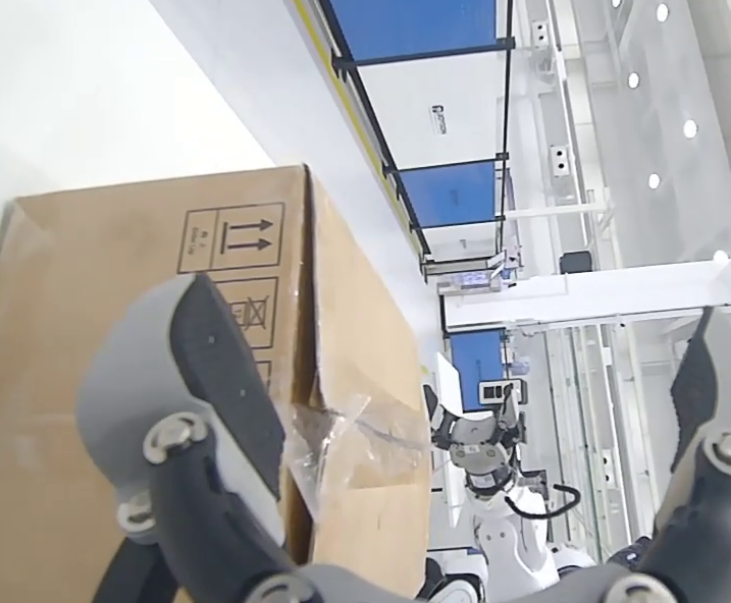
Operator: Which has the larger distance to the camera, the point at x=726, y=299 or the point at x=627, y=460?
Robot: point at x=627, y=460
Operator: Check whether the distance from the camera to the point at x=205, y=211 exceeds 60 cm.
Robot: no
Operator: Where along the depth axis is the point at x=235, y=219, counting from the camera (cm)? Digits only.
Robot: 24
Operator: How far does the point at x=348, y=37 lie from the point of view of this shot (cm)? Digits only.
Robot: 286
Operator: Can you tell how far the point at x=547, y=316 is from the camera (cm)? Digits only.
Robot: 695
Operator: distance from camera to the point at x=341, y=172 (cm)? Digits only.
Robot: 313
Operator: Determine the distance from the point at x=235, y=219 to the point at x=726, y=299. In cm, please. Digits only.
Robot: 800
